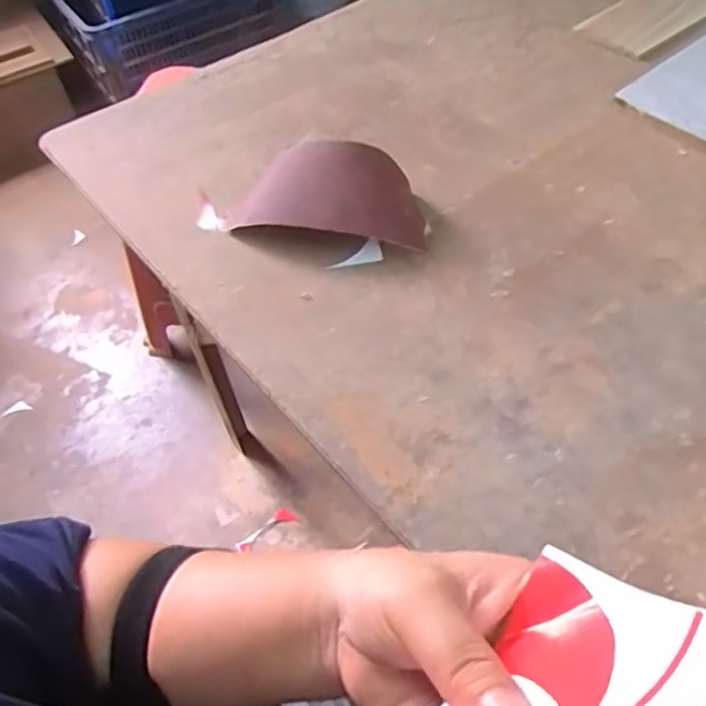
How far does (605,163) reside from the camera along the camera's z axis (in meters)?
0.705

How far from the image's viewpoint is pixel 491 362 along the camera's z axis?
1.848 ft

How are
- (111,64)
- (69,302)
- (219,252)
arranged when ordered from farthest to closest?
(111,64) → (69,302) → (219,252)

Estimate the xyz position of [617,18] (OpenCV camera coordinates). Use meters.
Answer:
(0.337, -0.427, 0.867)

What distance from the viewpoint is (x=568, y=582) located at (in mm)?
230

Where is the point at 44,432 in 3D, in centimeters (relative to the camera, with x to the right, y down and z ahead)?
(-59.5, 15.3, 134.8)

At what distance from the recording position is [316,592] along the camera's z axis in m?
0.272

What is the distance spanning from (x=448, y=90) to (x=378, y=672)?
2.325 ft

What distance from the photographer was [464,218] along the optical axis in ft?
2.208

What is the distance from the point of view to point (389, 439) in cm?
52.0

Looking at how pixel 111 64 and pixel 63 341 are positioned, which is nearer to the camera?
pixel 63 341

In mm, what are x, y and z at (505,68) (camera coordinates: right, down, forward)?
(185, -344, 826)

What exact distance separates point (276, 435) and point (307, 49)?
723 millimetres

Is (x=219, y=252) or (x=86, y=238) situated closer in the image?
(x=219, y=252)

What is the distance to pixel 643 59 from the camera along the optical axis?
31.83 inches

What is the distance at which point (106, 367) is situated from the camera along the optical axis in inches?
57.14

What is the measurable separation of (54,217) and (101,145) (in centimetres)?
109.9

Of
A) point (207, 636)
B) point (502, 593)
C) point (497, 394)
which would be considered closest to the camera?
point (502, 593)

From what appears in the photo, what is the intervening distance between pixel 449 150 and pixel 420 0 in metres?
0.321

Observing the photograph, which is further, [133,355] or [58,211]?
[58,211]

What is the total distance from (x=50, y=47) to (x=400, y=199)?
1.753 meters

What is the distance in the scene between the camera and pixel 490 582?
0.775 ft

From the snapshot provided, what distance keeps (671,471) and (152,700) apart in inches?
14.65
